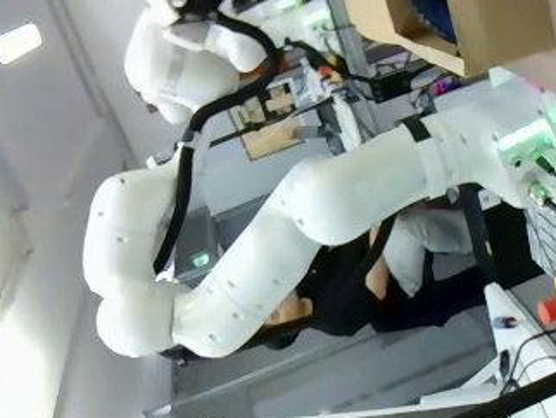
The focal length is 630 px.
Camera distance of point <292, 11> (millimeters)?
2533 mm.
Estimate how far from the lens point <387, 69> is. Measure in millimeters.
2524 mm.
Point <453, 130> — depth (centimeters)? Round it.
86 cm.
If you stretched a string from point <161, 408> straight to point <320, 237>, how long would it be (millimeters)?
3884 mm.
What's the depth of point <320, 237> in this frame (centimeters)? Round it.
84 cm.
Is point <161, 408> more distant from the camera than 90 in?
Yes.
